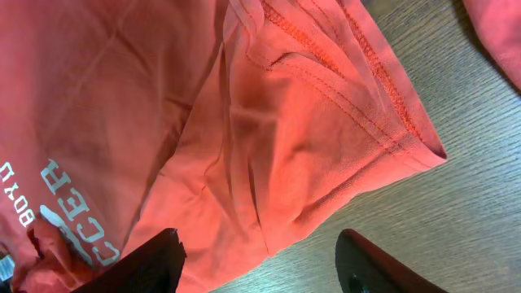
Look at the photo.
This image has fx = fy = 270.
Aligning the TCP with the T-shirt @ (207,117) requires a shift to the left.
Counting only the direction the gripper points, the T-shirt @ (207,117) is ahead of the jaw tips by 11.8 cm.
